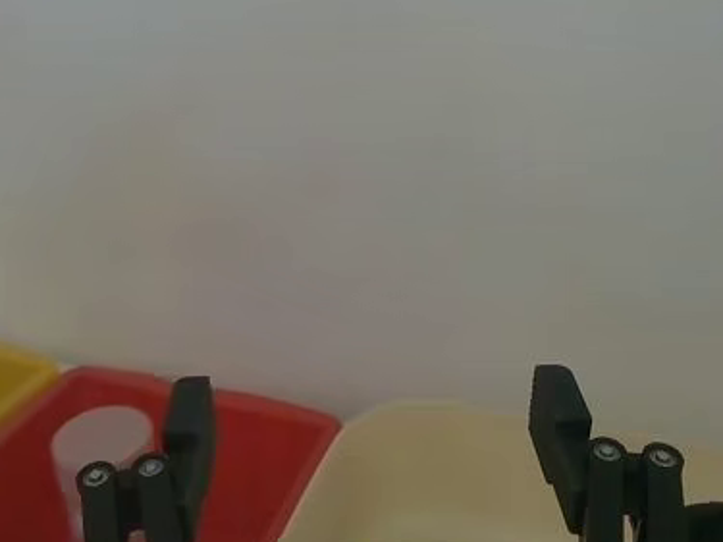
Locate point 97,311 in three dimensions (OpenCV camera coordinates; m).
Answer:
(-0.200, 0.030, 0.571)

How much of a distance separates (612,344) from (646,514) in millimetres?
343

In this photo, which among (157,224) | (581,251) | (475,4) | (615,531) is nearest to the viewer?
(615,531)

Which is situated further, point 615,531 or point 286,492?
point 286,492

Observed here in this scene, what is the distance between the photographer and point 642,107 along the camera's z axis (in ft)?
1.295

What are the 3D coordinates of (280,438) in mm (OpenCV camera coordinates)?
(-46, 94, 432)

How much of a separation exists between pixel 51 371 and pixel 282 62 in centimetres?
23.4

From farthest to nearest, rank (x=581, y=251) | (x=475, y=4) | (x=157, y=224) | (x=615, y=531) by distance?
(x=157, y=224), (x=581, y=251), (x=475, y=4), (x=615, y=531)

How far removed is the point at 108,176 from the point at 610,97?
324 millimetres

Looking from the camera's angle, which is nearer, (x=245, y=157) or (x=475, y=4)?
(x=475, y=4)

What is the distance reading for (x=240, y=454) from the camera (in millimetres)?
445

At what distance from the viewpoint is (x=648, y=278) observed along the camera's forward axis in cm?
44.3

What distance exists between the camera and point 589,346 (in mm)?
475

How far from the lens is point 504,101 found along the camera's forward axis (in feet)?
1.354

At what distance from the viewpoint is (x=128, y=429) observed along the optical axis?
15.37 inches

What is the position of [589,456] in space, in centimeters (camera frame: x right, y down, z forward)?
(4.5, 3.6, 15.3)

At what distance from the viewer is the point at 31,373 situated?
1.536 ft

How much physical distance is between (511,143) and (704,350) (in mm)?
169

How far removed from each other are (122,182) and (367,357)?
0.205m

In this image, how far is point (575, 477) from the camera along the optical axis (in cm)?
15.1

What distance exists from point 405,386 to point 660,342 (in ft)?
0.541

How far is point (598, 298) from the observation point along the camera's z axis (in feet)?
1.503

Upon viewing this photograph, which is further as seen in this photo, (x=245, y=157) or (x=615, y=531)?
(x=245, y=157)
